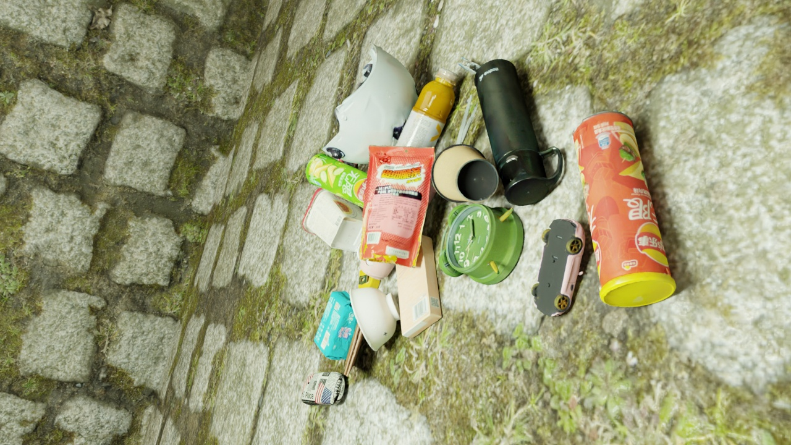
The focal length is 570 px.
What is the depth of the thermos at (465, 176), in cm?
84.4
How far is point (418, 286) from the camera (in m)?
0.95
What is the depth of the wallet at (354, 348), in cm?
105.1
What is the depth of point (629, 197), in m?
0.59
